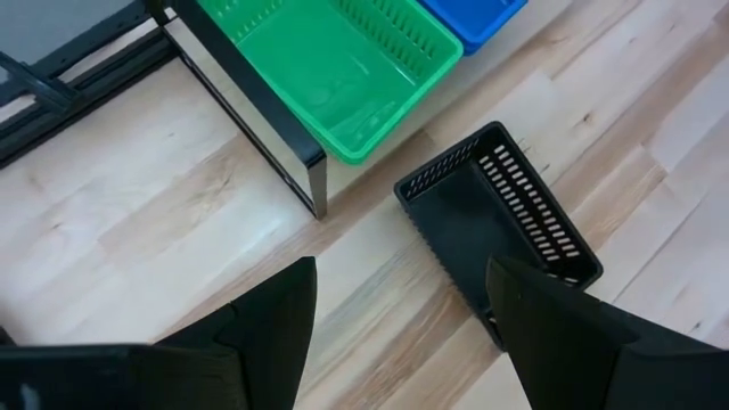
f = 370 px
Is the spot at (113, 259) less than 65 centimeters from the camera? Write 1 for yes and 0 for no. 1
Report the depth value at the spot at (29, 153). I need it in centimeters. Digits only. 31.1
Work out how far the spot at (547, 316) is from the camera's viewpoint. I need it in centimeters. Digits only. 7.6
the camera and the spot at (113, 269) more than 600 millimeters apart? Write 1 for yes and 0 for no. 0
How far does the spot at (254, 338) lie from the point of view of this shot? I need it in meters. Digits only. 0.063
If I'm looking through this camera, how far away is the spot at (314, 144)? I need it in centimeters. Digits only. 15.9
